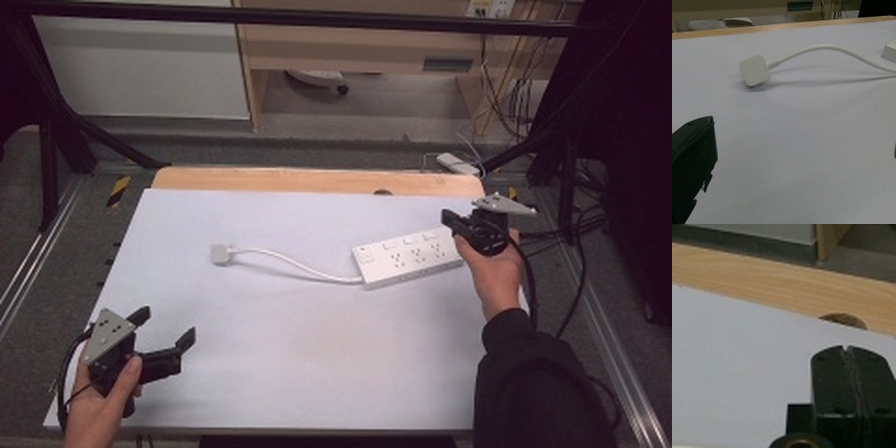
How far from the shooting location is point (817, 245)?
5.114 ft

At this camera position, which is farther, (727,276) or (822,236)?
(822,236)

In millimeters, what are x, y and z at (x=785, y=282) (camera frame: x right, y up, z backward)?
(2, 54, -415)

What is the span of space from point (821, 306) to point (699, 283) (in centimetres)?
13.4

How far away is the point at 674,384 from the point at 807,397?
0.094 metres

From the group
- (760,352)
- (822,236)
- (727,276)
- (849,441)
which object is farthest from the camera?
(822,236)

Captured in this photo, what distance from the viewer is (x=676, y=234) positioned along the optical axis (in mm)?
1823

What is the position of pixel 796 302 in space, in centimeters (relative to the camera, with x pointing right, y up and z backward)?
(1.2, 3.1, -38.6)

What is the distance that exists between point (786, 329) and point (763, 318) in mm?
25

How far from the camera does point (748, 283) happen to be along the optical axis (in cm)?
41.9

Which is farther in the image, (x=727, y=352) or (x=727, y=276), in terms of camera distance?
(x=727, y=276)

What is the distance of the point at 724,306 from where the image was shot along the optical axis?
1.166 ft

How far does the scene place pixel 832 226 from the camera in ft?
5.265

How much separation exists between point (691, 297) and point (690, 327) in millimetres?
43

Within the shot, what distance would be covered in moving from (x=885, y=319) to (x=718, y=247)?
4.906 feet

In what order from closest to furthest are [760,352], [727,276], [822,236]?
[760,352] < [727,276] < [822,236]

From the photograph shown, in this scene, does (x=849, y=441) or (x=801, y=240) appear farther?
(x=801, y=240)

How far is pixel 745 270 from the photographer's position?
17.33 inches

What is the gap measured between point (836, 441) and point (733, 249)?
67.49 inches

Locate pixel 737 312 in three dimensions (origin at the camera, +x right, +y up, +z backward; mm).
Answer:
(-38, 19, -347)

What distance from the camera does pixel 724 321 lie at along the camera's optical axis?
0.338m

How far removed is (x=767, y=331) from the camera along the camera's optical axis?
32.4 centimetres

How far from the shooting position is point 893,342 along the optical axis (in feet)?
0.977
